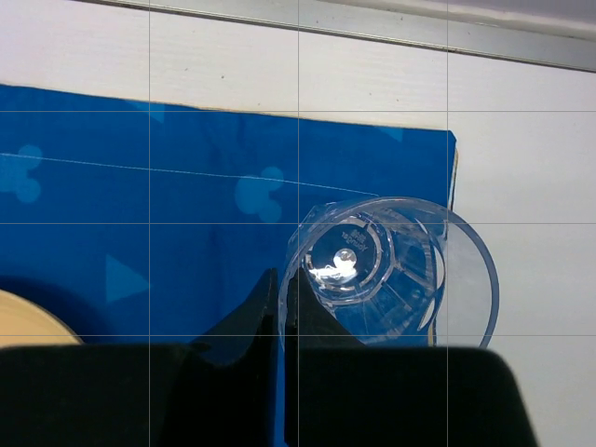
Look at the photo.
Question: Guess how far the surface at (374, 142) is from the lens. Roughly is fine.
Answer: Around 238 mm.

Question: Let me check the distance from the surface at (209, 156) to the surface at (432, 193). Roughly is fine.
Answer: Around 146 mm.

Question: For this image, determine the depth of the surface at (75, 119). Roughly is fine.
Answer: Somewhere near 232 mm.

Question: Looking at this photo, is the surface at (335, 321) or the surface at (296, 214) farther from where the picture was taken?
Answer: The surface at (296, 214) is the farther one.

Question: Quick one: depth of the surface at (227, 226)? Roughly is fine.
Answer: It's roughly 237 mm from the lens.

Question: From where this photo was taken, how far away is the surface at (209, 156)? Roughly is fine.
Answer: 235 mm from the camera.

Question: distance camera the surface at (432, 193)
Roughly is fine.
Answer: I'd say 240 mm.

